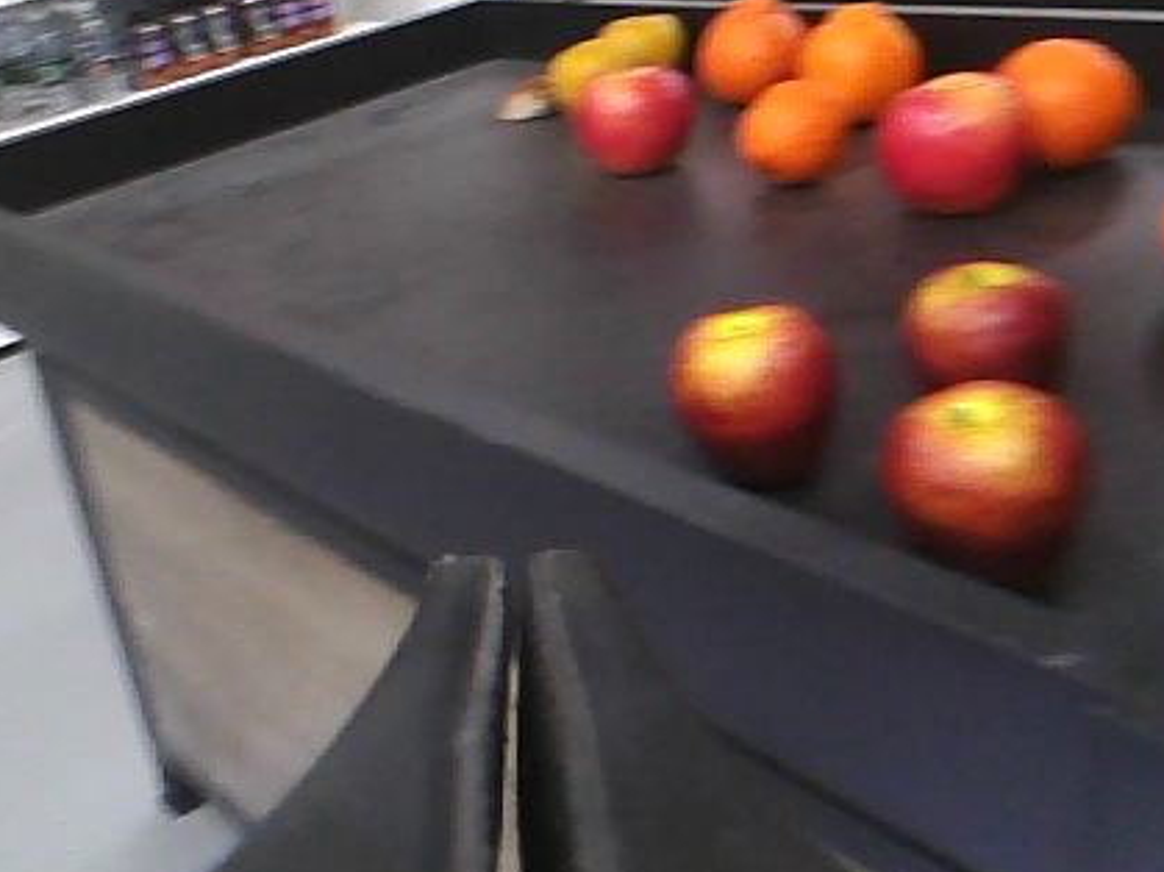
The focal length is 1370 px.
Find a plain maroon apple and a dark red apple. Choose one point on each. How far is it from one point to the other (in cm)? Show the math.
Plain maroon apple: at (754, 370), depth ≈ 60.8 cm
Dark red apple: at (632, 115), depth ≈ 108.7 cm
Offset across the image ≈ 18.4 cm
Depth offset = 108.7 − 60.8 = 47.9 cm
Total distance = √(offset across the image² + depth offset²) = √(18.4² + 47.9²) = 51.3 cm
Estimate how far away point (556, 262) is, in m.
0.968
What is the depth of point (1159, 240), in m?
0.830
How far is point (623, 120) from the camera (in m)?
1.087
